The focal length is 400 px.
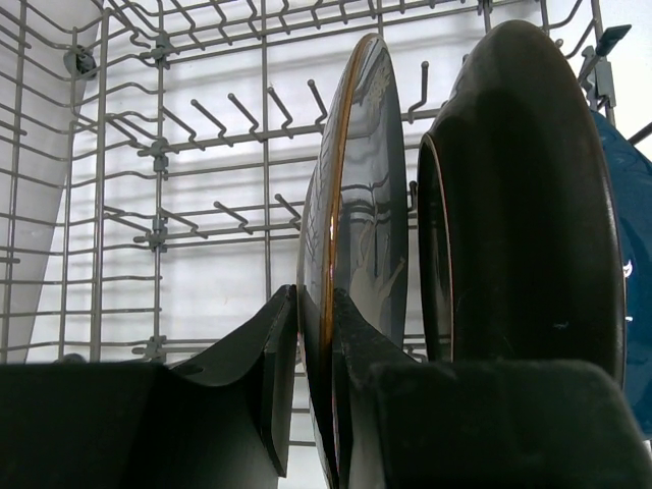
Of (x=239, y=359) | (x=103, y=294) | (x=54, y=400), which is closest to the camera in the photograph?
(x=54, y=400)

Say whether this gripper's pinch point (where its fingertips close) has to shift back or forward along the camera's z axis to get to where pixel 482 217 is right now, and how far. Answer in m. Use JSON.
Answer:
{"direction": "back", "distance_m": 0.020}

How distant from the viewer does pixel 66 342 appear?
0.373 meters

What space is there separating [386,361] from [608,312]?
0.061m

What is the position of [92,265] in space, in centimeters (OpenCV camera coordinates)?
(-22.7, 1.5, 37.9)

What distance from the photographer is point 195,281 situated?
1.243ft

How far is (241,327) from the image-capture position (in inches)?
3.98

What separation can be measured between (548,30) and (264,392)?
0.380 m

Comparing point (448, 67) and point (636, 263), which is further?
point (448, 67)

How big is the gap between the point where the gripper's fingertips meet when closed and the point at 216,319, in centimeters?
25.0

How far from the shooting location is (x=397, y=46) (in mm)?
365

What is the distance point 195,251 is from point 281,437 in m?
0.309

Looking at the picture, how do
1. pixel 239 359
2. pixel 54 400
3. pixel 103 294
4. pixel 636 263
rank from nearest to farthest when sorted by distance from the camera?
pixel 54 400 → pixel 239 359 → pixel 636 263 → pixel 103 294

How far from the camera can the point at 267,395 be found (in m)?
0.077

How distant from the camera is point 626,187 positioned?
0.634 feet

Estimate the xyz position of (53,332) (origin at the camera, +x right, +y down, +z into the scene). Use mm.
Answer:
(-262, 78, 375)

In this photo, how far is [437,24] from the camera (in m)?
0.359

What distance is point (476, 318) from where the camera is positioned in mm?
130

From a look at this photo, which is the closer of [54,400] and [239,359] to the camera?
[54,400]

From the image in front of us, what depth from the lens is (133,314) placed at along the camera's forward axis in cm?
37.1

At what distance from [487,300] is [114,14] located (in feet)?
1.514

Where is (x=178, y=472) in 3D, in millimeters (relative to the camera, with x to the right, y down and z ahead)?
(-17, 24, 43)

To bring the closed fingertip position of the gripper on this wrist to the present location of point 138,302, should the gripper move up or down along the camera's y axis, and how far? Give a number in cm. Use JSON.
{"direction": "down", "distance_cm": 3.2}

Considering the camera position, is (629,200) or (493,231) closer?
(493,231)

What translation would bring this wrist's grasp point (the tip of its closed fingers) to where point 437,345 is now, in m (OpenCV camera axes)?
(0.070, 0.040, 0.085)

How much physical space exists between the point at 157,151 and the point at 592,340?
0.375m

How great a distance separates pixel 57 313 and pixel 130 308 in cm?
7.4
